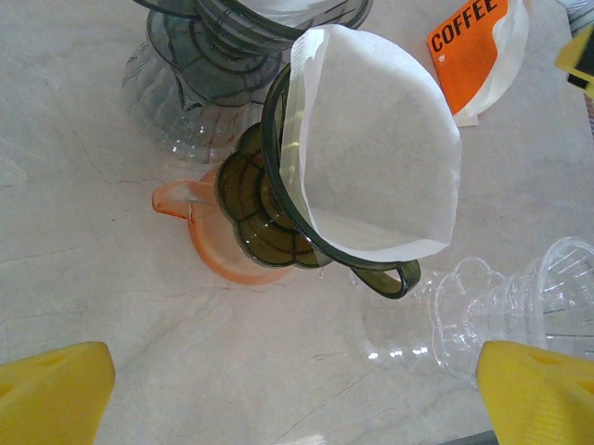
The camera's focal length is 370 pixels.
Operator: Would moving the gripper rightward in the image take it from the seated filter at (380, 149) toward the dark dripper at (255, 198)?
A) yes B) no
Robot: B)
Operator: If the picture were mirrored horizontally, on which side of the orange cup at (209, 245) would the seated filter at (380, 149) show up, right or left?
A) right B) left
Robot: B)
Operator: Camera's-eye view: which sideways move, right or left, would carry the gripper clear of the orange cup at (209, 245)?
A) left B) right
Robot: B)
